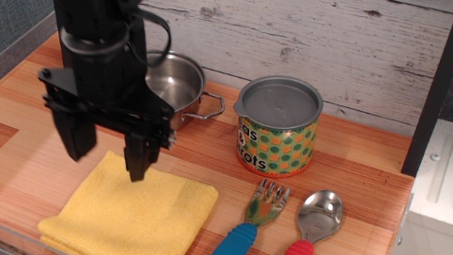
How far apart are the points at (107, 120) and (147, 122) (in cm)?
3.4
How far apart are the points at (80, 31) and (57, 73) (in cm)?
6.3
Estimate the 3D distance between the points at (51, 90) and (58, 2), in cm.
7.8
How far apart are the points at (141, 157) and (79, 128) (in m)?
0.06
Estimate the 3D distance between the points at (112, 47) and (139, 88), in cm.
4.7
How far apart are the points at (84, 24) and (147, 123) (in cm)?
7.5
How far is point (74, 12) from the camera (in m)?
0.33
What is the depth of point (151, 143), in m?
0.38
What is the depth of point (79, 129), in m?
0.41
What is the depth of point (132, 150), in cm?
37.9
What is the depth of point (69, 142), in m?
0.41
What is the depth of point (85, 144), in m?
0.42
